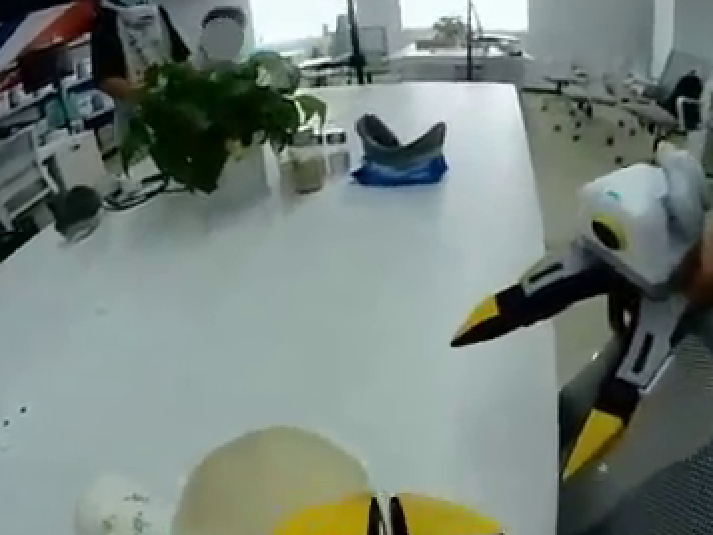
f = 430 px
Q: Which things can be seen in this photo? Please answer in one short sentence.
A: A white table, a leafy green plant, a grey item on a blue packet, small jars, a pale round object and grippers with yellow tips are in view.
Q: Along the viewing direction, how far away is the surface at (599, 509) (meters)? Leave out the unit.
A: 0.3
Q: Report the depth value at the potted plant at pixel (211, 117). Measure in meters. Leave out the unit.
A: 0.7
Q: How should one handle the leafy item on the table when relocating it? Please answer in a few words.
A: Lift it by its base, keeping it upright.
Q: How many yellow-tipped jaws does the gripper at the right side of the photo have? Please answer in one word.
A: Two
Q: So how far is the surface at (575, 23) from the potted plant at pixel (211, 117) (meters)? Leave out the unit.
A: 5.2
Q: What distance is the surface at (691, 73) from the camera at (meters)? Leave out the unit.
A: 2.0
